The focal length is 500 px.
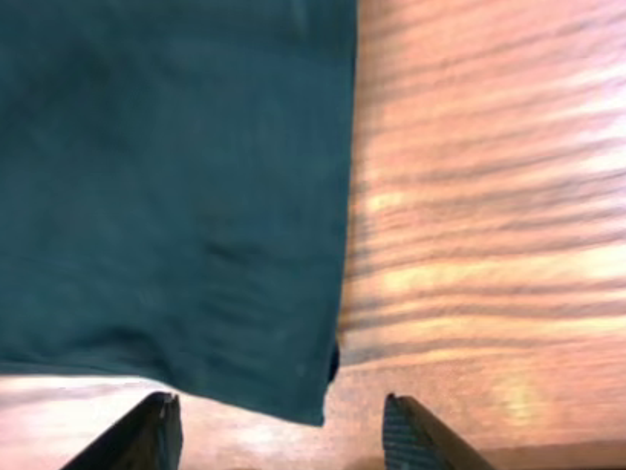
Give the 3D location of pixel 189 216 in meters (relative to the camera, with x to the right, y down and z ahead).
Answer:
(-0.043, -0.006, 0.168)

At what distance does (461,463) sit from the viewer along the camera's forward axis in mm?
67

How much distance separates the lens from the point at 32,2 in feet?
0.437

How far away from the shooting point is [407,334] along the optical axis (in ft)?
0.613

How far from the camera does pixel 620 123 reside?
135mm

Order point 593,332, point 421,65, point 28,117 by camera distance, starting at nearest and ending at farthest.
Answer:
point 421,65 → point 28,117 → point 593,332

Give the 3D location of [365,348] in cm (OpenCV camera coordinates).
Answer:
(2.0, 4.4, 19.4)

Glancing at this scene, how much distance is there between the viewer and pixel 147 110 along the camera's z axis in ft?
0.484

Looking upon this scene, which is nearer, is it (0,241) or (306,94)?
(306,94)

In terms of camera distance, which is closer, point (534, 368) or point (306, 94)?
point (306, 94)

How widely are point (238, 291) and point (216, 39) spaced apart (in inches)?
3.57

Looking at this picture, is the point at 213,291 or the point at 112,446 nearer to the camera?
the point at 112,446

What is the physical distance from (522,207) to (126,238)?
13.3 cm

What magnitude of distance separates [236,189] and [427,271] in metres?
0.069

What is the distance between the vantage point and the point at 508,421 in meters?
0.209

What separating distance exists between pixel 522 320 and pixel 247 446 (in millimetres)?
146

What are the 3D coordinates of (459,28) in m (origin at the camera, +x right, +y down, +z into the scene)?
(0.036, -0.051, 0.125)

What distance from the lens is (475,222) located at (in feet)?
0.514

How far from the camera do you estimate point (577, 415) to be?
20.1cm

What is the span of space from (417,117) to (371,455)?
0.167 m

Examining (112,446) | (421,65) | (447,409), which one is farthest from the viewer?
(447,409)

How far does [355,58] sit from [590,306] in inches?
4.47

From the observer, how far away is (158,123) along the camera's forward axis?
5.89 inches
